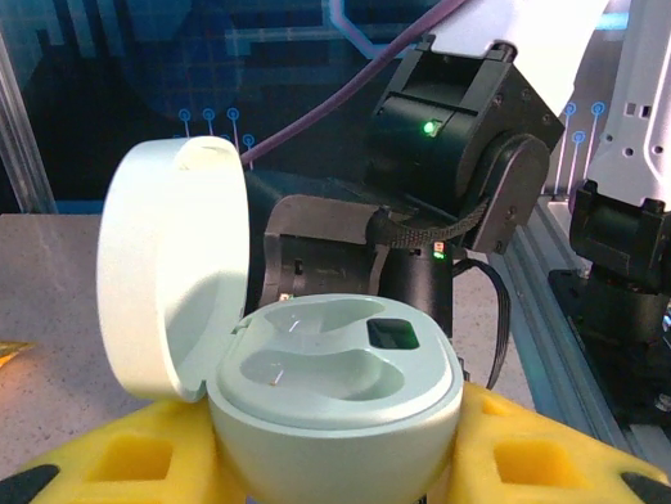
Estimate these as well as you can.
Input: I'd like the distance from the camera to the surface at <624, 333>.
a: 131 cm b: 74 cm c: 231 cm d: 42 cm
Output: d
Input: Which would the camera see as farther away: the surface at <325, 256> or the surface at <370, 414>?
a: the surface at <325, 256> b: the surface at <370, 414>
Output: a
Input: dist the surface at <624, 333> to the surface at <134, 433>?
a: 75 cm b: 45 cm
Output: b
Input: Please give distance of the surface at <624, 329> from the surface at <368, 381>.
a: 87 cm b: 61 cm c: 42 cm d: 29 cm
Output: c
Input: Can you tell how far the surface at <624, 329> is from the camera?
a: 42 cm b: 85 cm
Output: a
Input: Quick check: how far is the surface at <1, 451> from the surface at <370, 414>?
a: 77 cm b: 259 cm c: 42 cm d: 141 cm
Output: c
